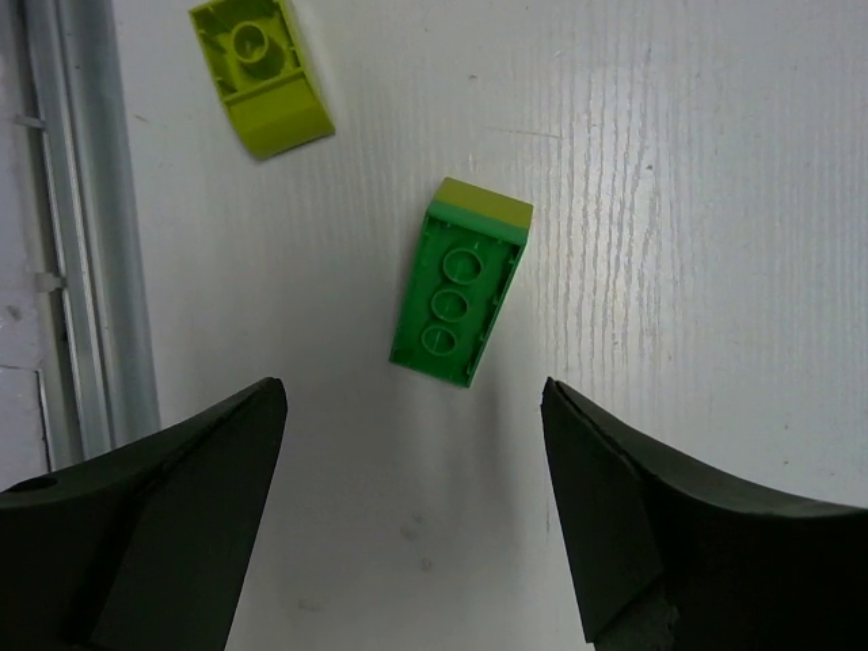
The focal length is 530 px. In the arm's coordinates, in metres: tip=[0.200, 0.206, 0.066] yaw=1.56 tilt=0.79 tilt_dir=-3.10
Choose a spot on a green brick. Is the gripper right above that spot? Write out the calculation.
Green brick: pixel (475, 229)
Going straight down, the gripper lands at: (423, 367)
Gap right in the picture ≈ 0.018 m
Gap up in the picture ≈ 0.046 m
Picture right, in the arm's axes = (cos(yaw), sin(yaw)) = (cos(1.56), sin(1.56)) = (0.011, 1.000)
Picture up, in the arm's axes = (-sin(yaw), cos(yaw)) = (-1.000, 0.011)
Move = gap right * picture right + gap up * picture up = 0.018 * (0.011, 1.000) + 0.046 * (-1.000, 0.011) = (-0.046, 0.019) m
Goal = tip + move = (0.200, 0.206) + (-0.046, 0.019) = (0.154, 0.225) m
Length of the move = sqrt((-0.046)^2 + 0.019^2) = 0.050 m
Lined up (within 0.02 m)? 0.050 >= 0.02, so no
